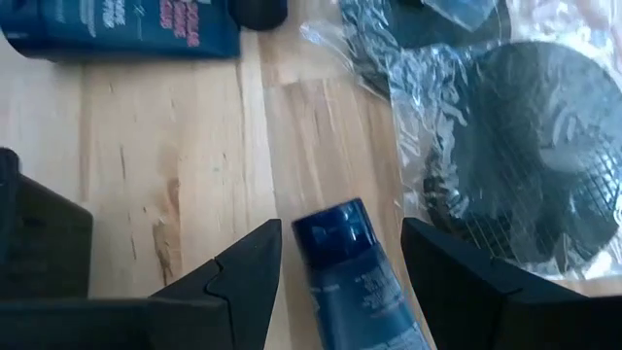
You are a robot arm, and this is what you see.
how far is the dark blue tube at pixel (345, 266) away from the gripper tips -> 0.013 meters
